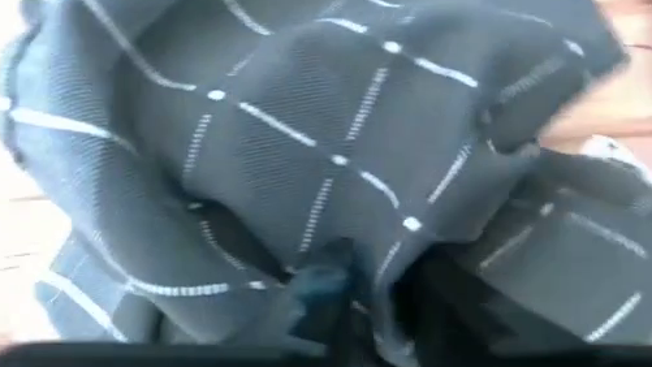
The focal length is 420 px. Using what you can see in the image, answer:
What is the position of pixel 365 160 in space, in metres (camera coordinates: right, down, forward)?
(0.009, -0.005, 0.097)

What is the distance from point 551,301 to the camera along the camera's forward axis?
10.0 cm

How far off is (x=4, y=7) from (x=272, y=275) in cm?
18.6

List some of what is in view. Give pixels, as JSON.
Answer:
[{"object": "grey towel", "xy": [375, 276]}]

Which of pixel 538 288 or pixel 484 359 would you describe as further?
pixel 538 288

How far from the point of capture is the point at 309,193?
0.098 m

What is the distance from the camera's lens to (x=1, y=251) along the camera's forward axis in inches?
7.07

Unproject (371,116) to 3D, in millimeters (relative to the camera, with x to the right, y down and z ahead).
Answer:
(11, -16, 98)

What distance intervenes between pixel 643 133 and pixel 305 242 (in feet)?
0.496

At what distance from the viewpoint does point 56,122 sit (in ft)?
0.309

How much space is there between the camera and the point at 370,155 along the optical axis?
9.7cm

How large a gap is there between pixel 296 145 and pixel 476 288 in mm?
50

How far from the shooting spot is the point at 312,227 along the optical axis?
0.098 m

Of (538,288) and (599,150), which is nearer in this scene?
(538,288)

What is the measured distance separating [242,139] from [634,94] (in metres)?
0.162

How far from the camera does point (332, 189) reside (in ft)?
0.319

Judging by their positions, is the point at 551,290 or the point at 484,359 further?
the point at 551,290

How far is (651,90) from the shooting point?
165mm
